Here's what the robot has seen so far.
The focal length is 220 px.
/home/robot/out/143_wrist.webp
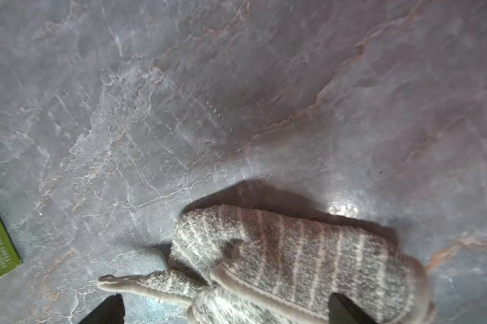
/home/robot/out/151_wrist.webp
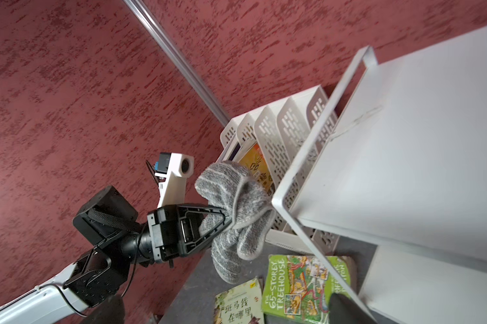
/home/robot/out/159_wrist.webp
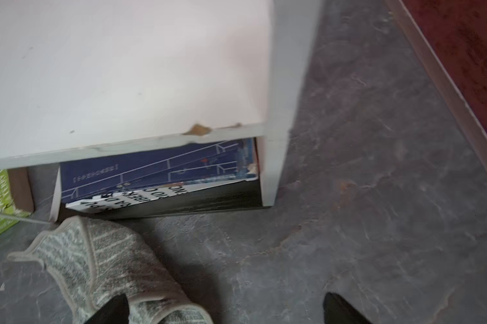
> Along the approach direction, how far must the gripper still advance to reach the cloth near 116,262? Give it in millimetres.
106 millimeters in the pointing direction.
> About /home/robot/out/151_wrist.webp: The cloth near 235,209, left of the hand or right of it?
Right!
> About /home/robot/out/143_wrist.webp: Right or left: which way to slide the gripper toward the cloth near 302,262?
Right, I think.
